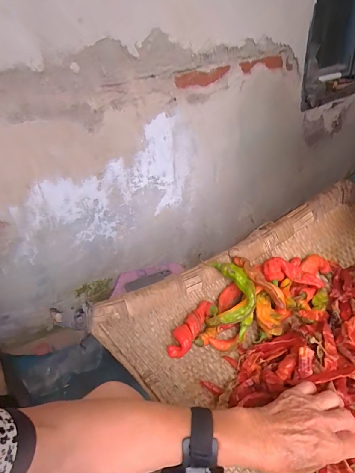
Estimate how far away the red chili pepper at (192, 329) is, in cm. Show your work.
Endpoints: (207, 301), (171, 358)
True size ≈ 11.5 cm
Size in pixels = √((207 - 171)² + (358 - 301)²) = 67 px
Focal length ≈ 300 px
Distance = focal length · true size / size in pixels = 300 · 11.5 / 67 = 51.5 cm
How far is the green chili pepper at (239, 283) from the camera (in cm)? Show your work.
Endpoints: (231, 262), (231, 323)
True size ≈ 10.7 cm
Size in pixels = 323 - 262 = 61 px
Distance = focal length · true size / size in pixels = 300 · 10.7 / 61 = 52.6 cm
